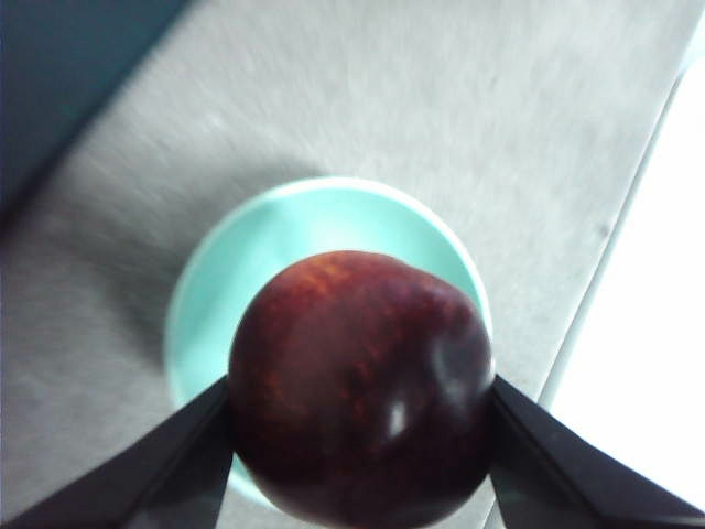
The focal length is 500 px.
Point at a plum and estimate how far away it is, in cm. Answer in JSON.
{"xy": [361, 384], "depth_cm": 9.0}
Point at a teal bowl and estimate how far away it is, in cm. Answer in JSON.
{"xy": [210, 298], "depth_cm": 19.6}
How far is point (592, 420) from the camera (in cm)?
27.6
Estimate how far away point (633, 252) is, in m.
0.30
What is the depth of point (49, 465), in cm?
19.7
